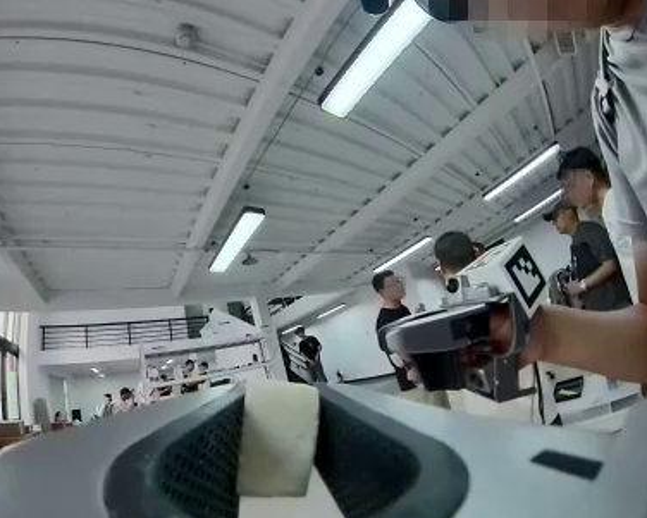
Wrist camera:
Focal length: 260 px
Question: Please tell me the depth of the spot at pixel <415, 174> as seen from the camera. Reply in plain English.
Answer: The distance from the camera to the spot at pixel <415, 174> is 2929 millimetres.

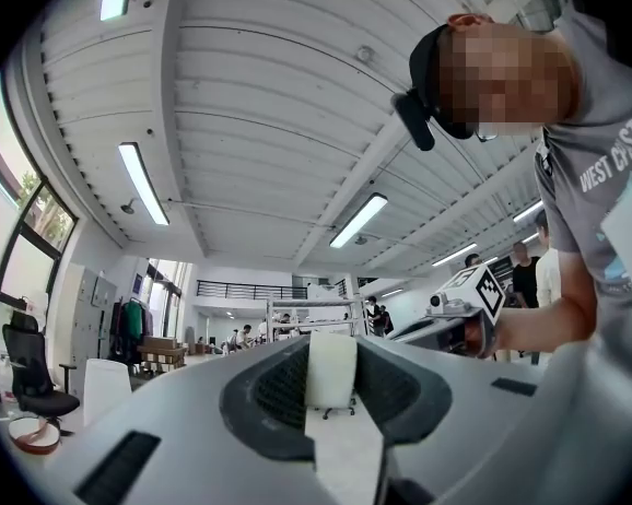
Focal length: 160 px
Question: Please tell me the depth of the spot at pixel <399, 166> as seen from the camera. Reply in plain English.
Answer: The distance from the camera to the spot at pixel <399, 166> is 1704 millimetres.

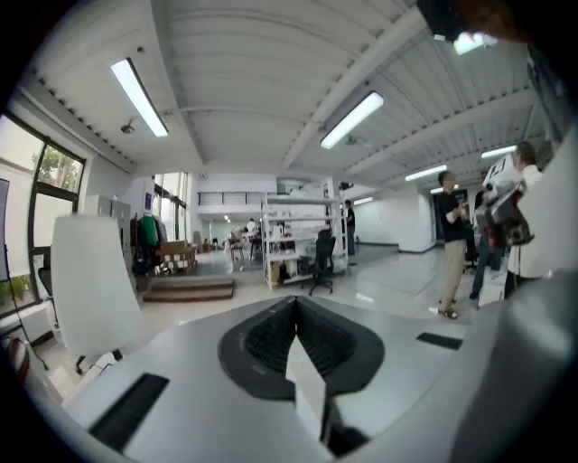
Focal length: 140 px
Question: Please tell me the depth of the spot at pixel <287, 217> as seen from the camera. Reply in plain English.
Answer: The distance from the camera to the spot at pixel <287, 217> is 2733 millimetres.

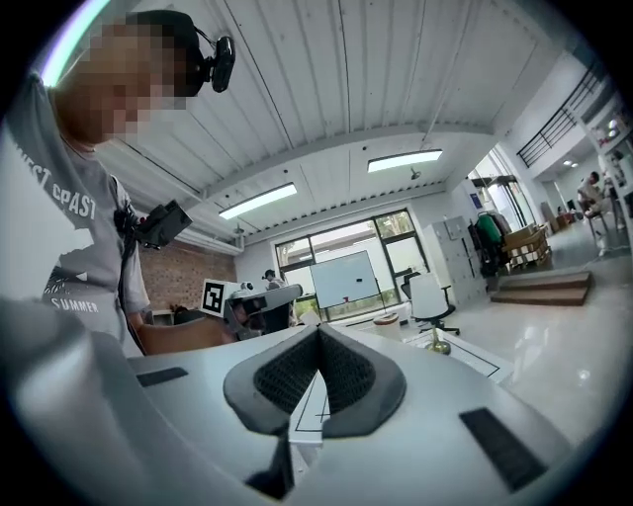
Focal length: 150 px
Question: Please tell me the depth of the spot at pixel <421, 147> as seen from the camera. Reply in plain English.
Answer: The distance from the camera to the spot at pixel <421, 147> is 1828 millimetres.

